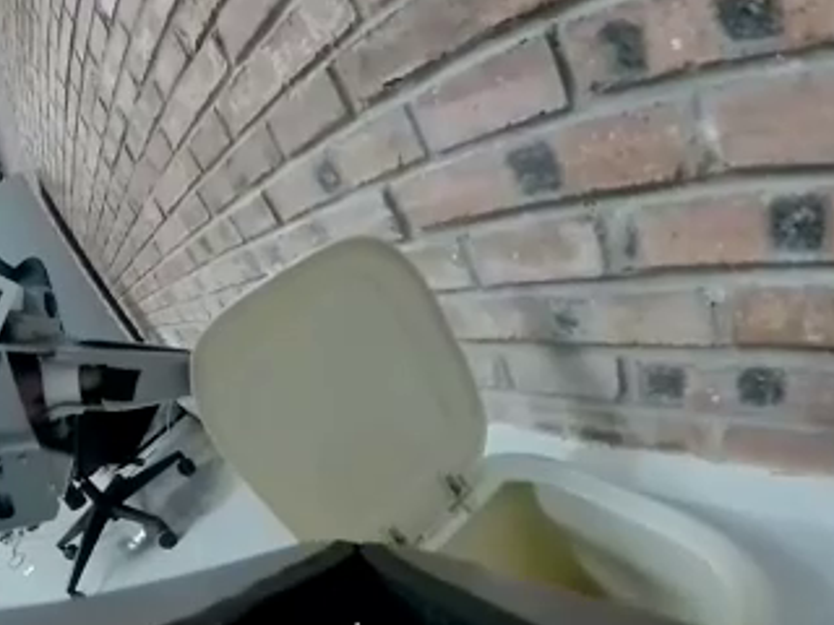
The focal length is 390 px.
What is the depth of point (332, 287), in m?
0.256
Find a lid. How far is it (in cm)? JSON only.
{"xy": [337, 391], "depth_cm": 26.9}
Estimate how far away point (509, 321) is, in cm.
34.6
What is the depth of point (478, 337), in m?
0.385
